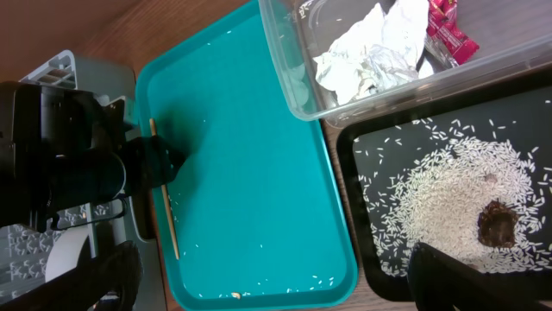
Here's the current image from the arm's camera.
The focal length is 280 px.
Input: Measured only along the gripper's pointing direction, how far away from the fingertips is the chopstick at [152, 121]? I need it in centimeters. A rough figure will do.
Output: 39 cm ahead.
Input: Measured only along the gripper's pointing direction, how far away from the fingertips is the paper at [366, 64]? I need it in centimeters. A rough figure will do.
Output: 24 cm ahead.
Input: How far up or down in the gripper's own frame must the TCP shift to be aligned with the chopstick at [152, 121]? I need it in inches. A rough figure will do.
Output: Move 3 in down.
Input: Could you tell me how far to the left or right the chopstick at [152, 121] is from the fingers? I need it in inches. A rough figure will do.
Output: Estimate: 8 in left.
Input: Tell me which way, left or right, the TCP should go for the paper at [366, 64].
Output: Right, I think.
